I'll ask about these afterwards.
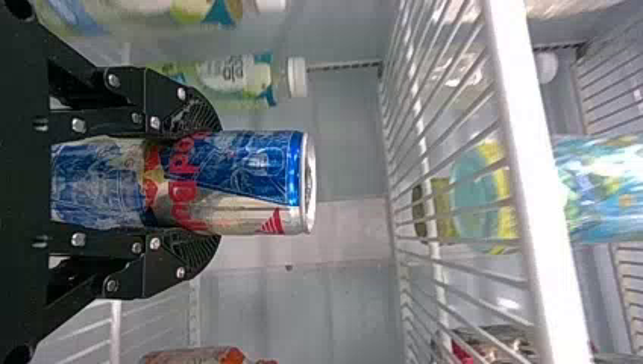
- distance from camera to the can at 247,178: 14.8 centimetres.
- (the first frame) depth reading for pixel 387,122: 44.9 centimetres.
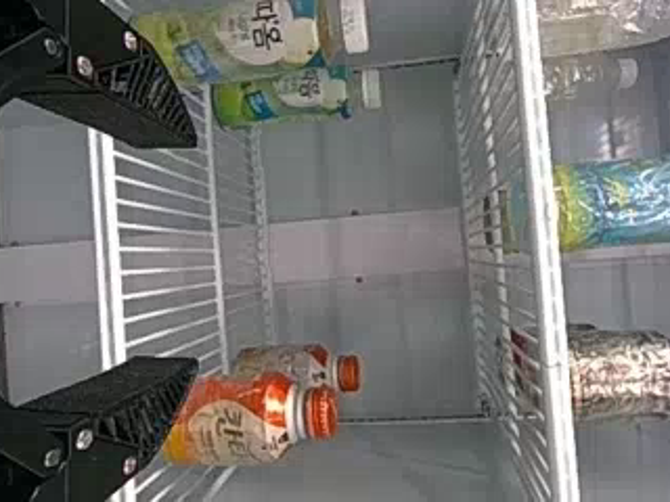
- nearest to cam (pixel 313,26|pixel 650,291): Pixel 313,26.
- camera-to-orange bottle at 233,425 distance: 32.9 centimetres.
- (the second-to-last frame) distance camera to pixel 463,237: 20.6 centimetres.
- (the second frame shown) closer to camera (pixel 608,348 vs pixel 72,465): Pixel 72,465.
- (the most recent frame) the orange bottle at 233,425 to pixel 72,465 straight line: 23.1 centimetres.
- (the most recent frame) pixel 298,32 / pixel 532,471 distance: 39.4 centimetres.
